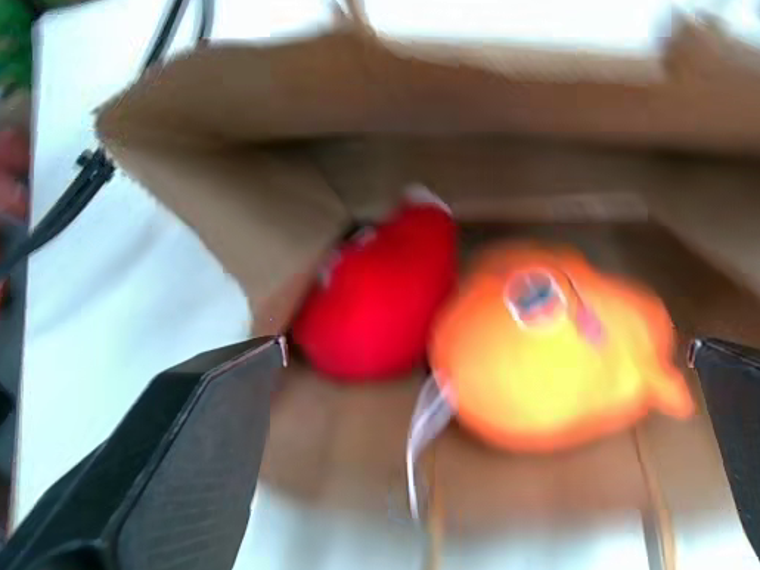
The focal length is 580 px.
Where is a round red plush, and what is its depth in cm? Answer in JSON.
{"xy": [365, 318], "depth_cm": 21.3}
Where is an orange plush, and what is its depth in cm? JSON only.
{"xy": [552, 349], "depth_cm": 19.3}
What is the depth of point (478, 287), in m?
0.215
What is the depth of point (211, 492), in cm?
7.3
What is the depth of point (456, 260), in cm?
24.0
